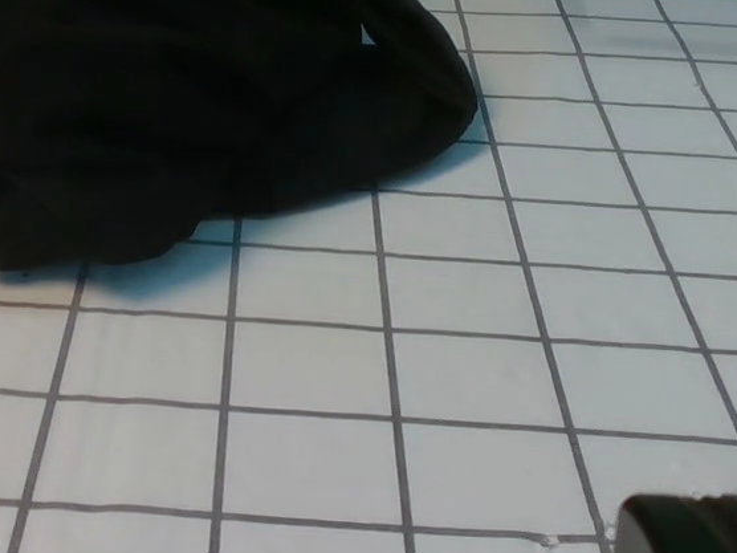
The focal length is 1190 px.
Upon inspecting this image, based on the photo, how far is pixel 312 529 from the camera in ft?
0.975

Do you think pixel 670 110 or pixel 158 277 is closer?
pixel 158 277

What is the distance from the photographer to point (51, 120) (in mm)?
336

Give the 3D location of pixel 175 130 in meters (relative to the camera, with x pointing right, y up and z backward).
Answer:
(-0.058, 0.044, -0.356)

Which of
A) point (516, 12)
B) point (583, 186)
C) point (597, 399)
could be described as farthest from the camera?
point (516, 12)

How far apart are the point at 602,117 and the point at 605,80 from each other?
0.033 m

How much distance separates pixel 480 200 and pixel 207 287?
112 millimetres

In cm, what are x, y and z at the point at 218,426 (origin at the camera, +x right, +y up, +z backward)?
(-4.1, -4.1, -32.2)

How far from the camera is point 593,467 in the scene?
1.077ft

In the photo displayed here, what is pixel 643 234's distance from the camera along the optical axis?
0.425 meters

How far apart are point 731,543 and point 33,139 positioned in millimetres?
269

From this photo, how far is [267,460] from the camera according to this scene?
314mm

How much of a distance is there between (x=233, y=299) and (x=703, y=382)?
14.1 cm

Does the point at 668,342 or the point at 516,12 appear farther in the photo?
the point at 516,12

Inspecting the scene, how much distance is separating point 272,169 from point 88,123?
0.072 metres

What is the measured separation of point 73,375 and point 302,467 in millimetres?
71

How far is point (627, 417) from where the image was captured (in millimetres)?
347

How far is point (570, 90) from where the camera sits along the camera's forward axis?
19.98 inches

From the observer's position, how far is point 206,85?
0.363 meters

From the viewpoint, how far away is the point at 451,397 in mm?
344

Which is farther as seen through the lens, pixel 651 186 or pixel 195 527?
pixel 651 186

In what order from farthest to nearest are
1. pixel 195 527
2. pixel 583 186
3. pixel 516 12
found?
1. pixel 516 12
2. pixel 583 186
3. pixel 195 527

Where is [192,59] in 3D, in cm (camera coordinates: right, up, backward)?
(-5.3, 6.6, -35.7)
